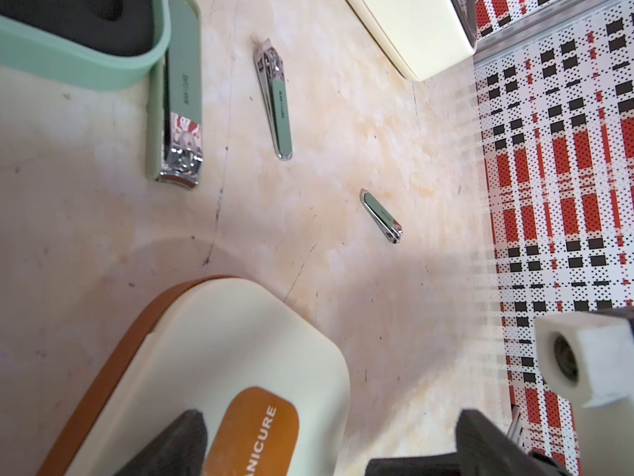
Prompt: If the frame stays fixed, which way must the picture move to put the shut cream nail clipper case at x=219, y=385 in the centre, right or left?
Response: right

Prompt: Moving sideways at a steady speed, the shut cream nail clipper case at x=219, y=385 would exit the picture quickest by heading which way, right or left?
Response: left

